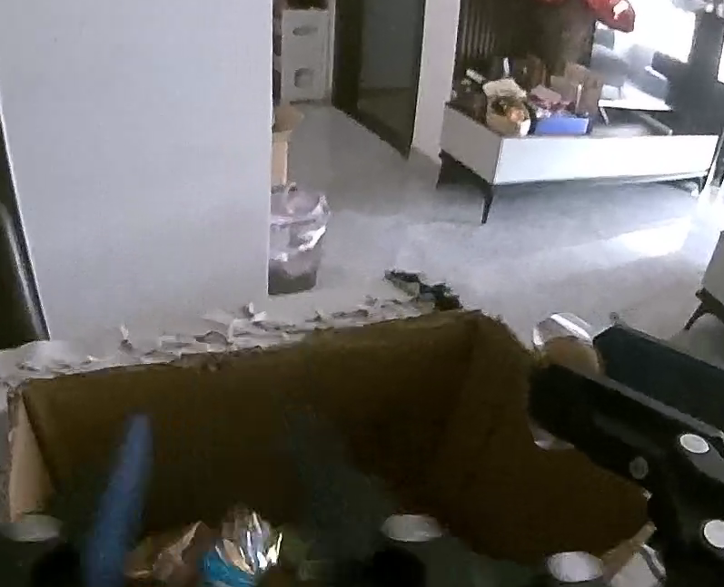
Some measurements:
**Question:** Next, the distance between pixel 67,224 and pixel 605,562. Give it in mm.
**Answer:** 1220 millimeters

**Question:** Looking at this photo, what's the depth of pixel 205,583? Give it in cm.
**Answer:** 24.0 centimeters

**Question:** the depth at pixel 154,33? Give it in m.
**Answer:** 0.975 meters

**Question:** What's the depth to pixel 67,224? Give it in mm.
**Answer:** 1109 millimeters

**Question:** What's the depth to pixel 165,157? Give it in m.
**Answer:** 1.140 meters

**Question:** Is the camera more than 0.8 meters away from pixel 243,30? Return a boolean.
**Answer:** true

